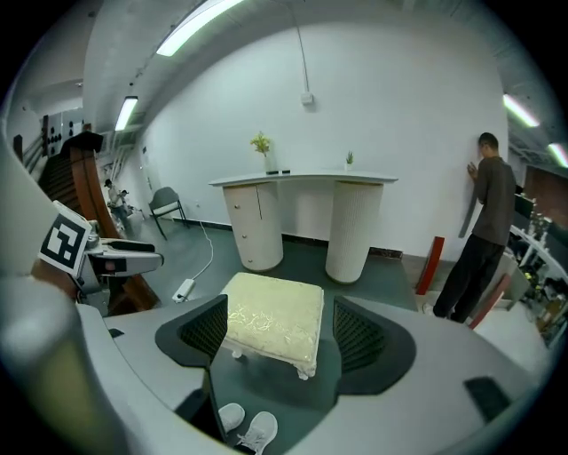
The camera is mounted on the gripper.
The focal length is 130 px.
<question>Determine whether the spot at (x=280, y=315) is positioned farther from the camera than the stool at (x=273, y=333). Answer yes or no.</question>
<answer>Yes</answer>
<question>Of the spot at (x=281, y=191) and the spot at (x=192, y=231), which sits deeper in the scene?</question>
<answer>That's the spot at (x=192, y=231).</answer>
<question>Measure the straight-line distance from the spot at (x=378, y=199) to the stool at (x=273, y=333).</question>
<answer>~797 millimetres</answer>
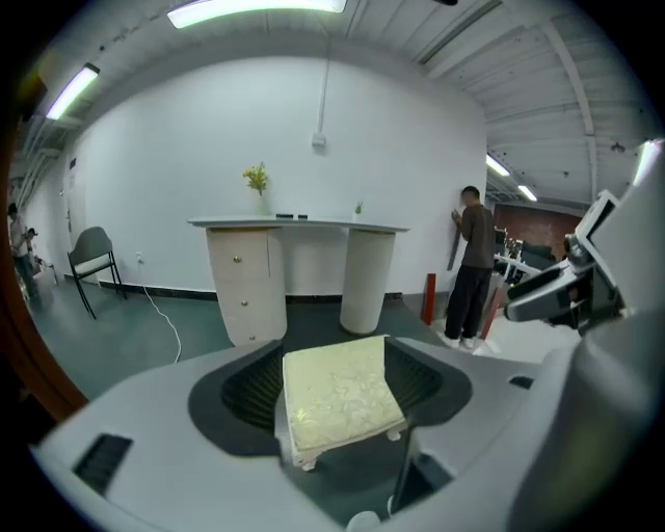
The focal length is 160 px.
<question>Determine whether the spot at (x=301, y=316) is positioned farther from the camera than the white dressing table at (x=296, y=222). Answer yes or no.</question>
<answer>Yes</answer>
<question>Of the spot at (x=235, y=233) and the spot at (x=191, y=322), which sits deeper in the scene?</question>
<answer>That's the spot at (x=191, y=322).</answer>
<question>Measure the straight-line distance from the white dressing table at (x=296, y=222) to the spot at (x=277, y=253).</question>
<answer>~213 millimetres</answer>
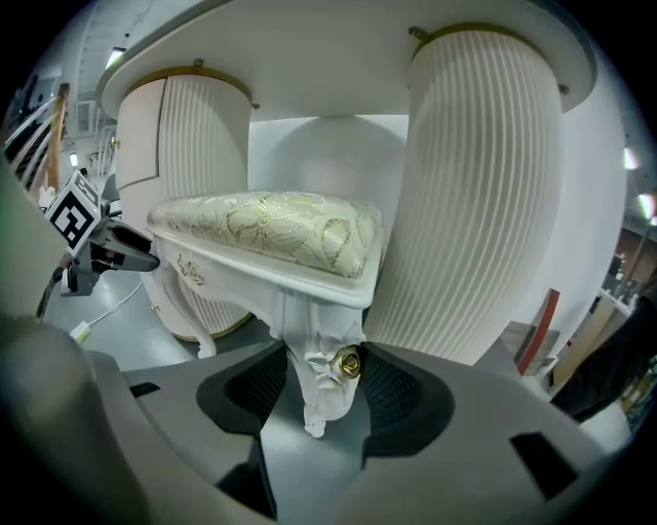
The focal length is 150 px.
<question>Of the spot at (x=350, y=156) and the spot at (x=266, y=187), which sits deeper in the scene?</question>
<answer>That's the spot at (x=266, y=187).</answer>
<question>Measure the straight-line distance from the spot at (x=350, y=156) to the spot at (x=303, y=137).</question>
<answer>~216 millimetres</answer>
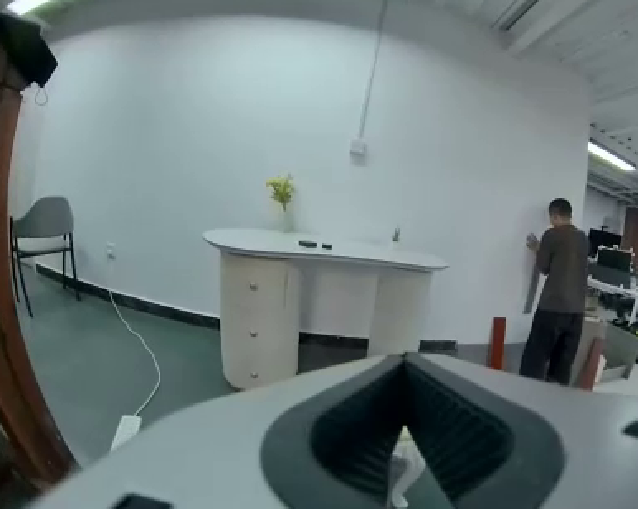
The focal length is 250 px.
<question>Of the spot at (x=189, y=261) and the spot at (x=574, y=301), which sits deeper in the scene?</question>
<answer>That's the spot at (x=189, y=261).</answer>
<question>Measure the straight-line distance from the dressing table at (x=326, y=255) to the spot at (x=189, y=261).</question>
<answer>~1211 millimetres</answer>
